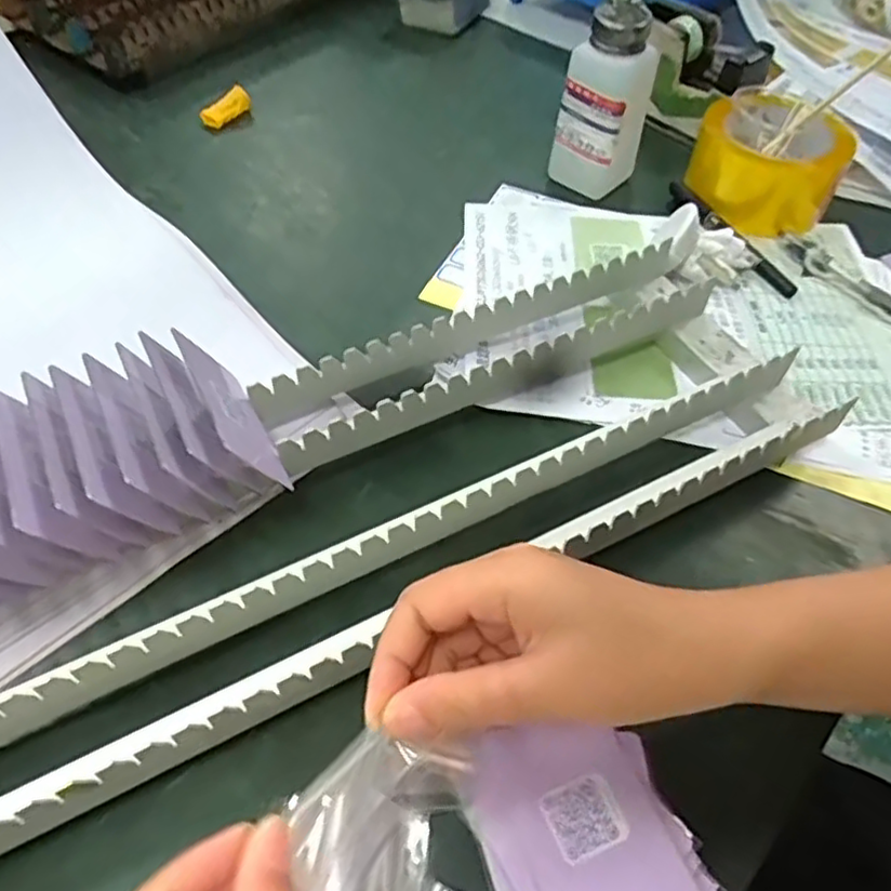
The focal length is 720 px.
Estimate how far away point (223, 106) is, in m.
0.619
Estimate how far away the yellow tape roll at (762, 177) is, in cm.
56.3
